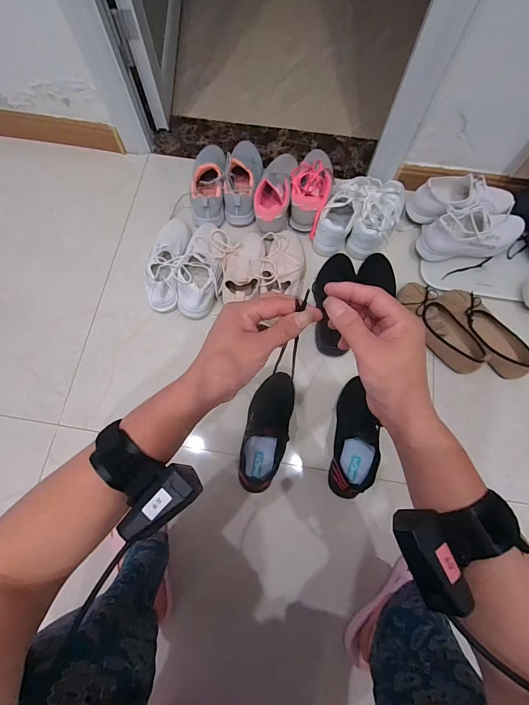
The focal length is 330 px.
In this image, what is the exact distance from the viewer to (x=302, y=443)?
27.98 inches

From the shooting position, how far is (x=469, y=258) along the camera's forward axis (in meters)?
0.790

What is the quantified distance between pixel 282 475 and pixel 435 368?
1.370 ft

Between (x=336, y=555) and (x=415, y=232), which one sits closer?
(x=336, y=555)

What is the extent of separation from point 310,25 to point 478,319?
1.182 m

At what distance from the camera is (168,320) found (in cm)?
79.6

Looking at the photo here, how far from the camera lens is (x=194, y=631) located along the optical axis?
2.030 feet

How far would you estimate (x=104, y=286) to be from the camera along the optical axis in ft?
2.687

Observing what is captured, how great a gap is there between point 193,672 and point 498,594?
0.608 metres

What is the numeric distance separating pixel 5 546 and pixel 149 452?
119 mm

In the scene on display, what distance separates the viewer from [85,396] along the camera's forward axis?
2.453ft

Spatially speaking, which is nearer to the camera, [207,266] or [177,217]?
[207,266]

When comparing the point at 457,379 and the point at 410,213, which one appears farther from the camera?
the point at 410,213

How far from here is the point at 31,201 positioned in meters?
0.874

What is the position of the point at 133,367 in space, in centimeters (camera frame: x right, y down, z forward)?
(-30.4, 3.5, 76.9)

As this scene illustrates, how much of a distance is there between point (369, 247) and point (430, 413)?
613mm

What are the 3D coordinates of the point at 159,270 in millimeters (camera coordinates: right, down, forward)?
(-245, -192, 779)

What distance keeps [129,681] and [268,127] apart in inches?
45.95

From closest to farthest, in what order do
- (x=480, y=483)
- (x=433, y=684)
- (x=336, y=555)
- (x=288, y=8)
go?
(x=480, y=483)
(x=433, y=684)
(x=336, y=555)
(x=288, y=8)

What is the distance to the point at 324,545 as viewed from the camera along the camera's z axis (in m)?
0.656

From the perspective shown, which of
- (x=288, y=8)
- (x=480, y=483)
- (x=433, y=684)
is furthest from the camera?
(x=288, y=8)

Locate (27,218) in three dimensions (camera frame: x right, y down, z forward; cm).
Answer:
(-62.3, -35.1, 87.2)

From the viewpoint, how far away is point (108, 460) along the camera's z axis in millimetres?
266
